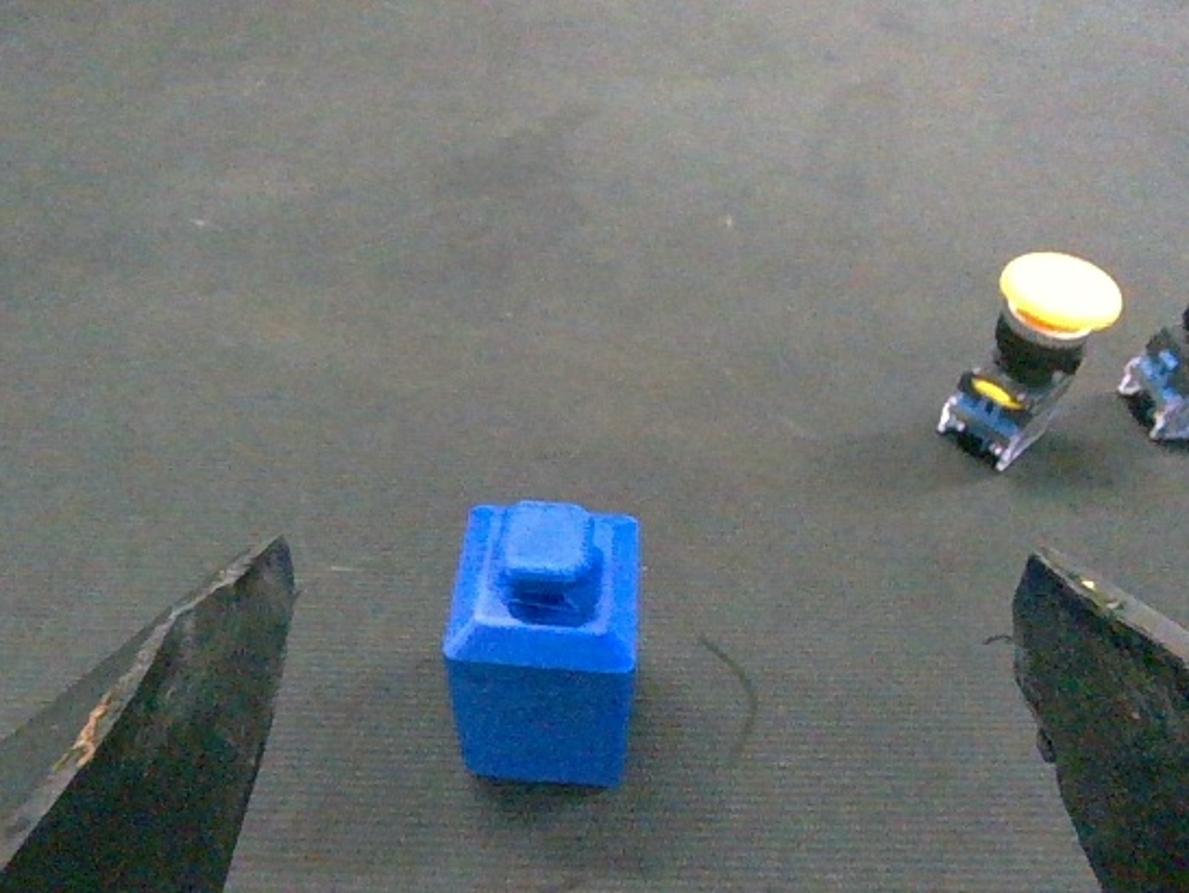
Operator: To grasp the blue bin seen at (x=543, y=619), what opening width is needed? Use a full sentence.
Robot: The estimated width of the blue bin seen at (x=543, y=619) is 4.5 centimetres.
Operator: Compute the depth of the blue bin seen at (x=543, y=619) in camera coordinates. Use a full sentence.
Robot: Looking through the camera, the blue bin seen at (x=543, y=619) is about 20.9 centimetres away.
